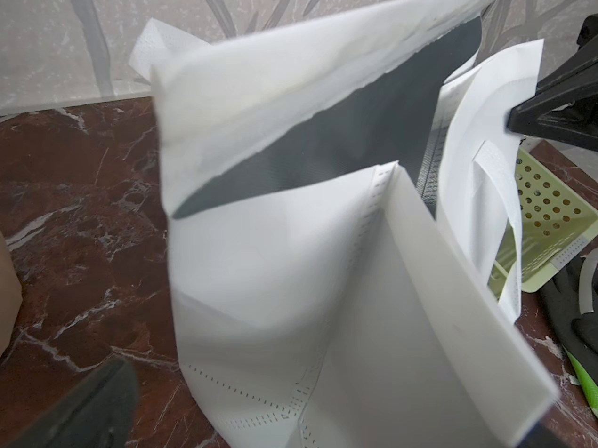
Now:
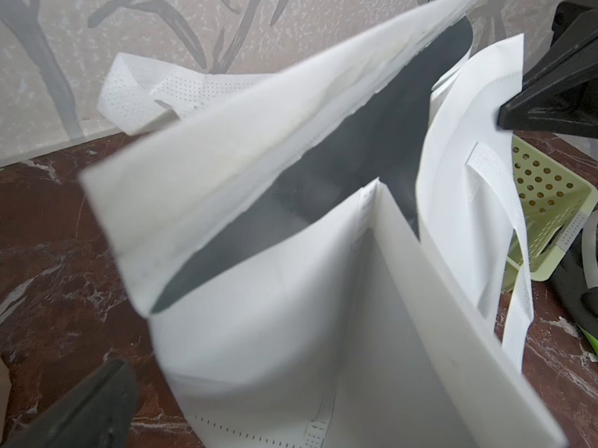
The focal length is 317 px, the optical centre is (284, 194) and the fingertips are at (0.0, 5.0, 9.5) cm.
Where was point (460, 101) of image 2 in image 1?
[475, 100]
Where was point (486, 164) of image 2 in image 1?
[491, 162]
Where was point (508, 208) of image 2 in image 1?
[508, 206]
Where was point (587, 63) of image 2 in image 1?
out of view
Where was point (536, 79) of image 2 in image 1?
[550, 86]
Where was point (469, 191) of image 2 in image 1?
[472, 187]
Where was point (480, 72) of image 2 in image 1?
[496, 72]
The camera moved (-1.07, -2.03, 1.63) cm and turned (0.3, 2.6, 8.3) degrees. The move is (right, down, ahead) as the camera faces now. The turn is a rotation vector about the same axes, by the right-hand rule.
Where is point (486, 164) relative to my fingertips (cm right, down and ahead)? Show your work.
In image 1: (491, 162)
Lens distortion: small
Corrected for the turn = (491, 162) rotated by (-0.3, -2.6, -8.3) degrees = (465, 137)
Parallax in y = 137 - 164 = -27 px
Pixels from centre = 137 - 194 = -57 px
Depth = (focal length * move down - pixels from centre * move ahead) / parallax = (317 * (-2.03) - (-57) * 1.63) / (-27) = (-643.51 - (-92.91)) / (-27) = -550.6 / (-27) = 20.4 cm
Right of the camera = (x - centre x) * depth / focal length = (486 - 284) * 20.4 / 317 = 13.0 cm
Down from the camera = (y - centre y) * depth / focal length = (164 - 194) * 20.4 / 317 = -1.9 cm
Offset = (right, down, depth) - fingertips = (13.0, -1.9, 20.4) - (0.0, 5.0, 9.5) = (13.0, -6.9, 10.9) cm
Is that point where the fingertips would close? no
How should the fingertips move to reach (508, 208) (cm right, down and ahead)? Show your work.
In image 1: (508, 206)
Lens distortion: small
Corrected for the turn = (508, 206) rotated by (-0.3, -2.6, -8.3) degrees = (487, 177)
Parallax in y = 177 - 208 = -31 px
Pixels from centre = 177 - 194 = -17 px
Depth = (focal length * move down - pixels from centre * move ahead) / parallax = (317 * (-2.03) - (-17) * 1.63) / (-31) = (-643.51 - (-27.71)) / (-31) = -615.8 / (-31) = 19.9 cm
Right of the camera = (x - centre x) * depth / focal length = (508 - 284) * 19.9 / 317 = 14.1 cm
Down from the camera = (y - centre y) * depth / focal length = (208 - 194) * 19.9 / 317 = 0.9 cm
Offset = (right, down, depth) - fingertips = (14.1, 0.9, 19.9) - (0.0, 5.0, 9.5) = (14.1, -4.1, 10.4) cm
Is that point where the fingertips would close? no
